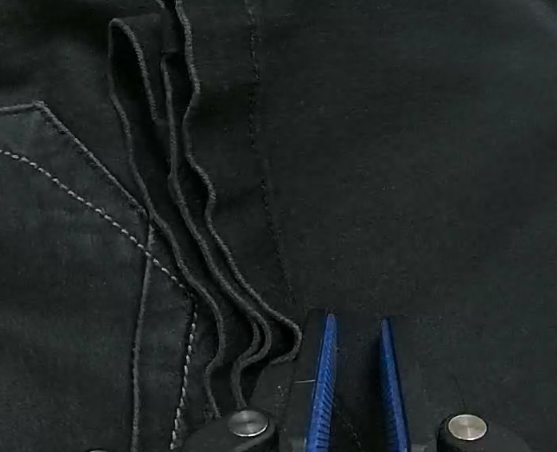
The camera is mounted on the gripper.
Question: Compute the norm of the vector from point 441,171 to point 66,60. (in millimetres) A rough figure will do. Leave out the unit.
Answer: 115

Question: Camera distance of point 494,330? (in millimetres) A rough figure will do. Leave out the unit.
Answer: 120

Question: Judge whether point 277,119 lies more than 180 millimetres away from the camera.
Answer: No.

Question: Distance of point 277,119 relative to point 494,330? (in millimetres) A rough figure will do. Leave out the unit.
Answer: 82

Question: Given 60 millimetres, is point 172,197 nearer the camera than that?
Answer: No.

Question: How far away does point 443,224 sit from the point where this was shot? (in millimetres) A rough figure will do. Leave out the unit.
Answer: 127

